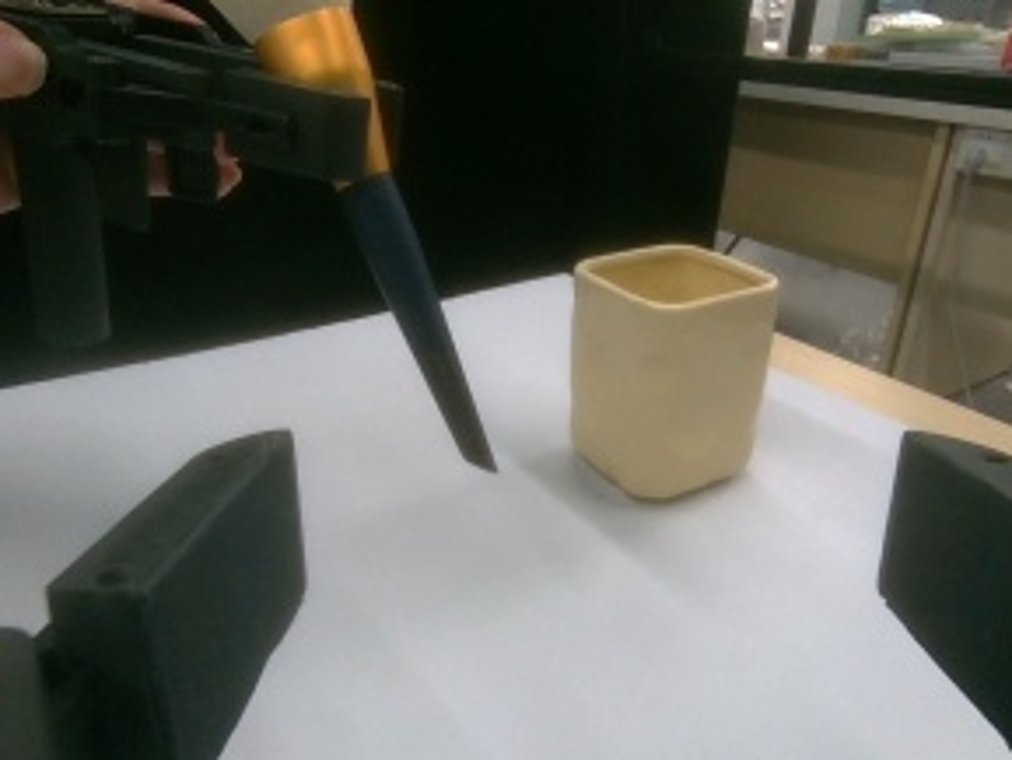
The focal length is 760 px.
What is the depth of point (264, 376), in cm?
52.1
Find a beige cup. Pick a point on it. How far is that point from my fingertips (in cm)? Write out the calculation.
Where the fingertips would meet: at (581, 464), depth: about 11.2 cm
Beige cup: at (639, 341), depth: about 34.9 cm
Forward = object depth - fingertip depth = 34.9 - 11.2 = 23.7 cm
Right of the fingertips: about 4.5 cm
Down from the fingertips: about -4.2 cm
Straight-line distance = sqrt(forward^2 + right^2 + down^2) = sqrt(23.7^2 + 4.5^2 + (-4.2)^2) = 24.5 cm
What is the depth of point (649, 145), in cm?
127.9
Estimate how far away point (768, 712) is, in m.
0.278
